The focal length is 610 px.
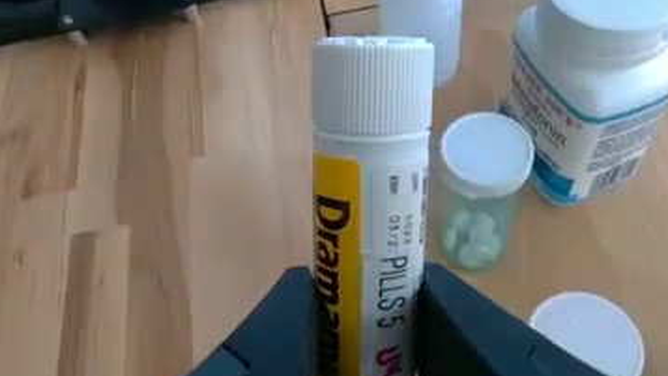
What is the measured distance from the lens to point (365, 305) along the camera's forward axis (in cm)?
9.4

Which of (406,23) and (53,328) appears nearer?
(406,23)

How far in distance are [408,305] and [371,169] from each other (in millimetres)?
23

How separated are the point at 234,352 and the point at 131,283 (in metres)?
0.352

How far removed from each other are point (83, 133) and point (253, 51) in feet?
0.505

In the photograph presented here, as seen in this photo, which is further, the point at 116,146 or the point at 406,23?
the point at 116,146

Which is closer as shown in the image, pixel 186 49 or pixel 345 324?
pixel 345 324

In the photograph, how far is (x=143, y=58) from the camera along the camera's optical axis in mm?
515

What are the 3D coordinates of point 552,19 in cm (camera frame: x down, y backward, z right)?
(-5.0, -18.2, 6.5)

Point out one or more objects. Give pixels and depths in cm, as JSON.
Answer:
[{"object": "yellow-labelled tube", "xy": [367, 300], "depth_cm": 9.4}]

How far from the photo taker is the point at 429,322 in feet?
0.296

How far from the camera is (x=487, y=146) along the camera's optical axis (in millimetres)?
178

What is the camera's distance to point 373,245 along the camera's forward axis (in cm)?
9.2

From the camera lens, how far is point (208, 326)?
0.377m

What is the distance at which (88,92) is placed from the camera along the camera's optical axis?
50.2 cm

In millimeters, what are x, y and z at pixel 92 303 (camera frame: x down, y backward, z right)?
(77, -394, -160)

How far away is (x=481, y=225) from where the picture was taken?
0.197 meters

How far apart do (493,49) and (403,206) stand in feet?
0.684
